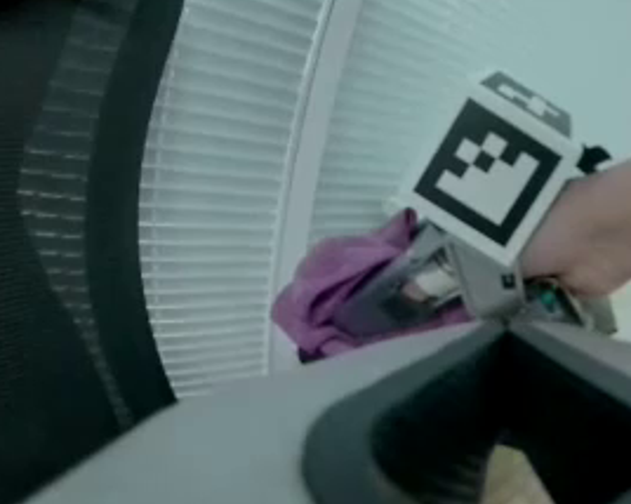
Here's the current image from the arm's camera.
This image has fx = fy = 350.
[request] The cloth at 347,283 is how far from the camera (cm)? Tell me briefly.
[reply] 23.8 centimetres from the camera.
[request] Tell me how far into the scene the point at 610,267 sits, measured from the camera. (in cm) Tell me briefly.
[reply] The depth is 13.3 centimetres.
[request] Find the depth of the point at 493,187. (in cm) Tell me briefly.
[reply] Its depth is about 13.8 centimetres.
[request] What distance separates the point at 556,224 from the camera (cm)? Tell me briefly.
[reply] I'd estimate 13.5 centimetres.
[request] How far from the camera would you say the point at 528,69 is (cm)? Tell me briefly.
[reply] The point at 528,69 sits about 53.1 centimetres away.
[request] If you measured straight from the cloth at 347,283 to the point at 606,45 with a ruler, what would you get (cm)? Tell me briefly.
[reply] I get 90.3 centimetres.
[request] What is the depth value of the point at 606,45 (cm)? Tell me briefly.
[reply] It's roughly 56.4 centimetres from the lens.
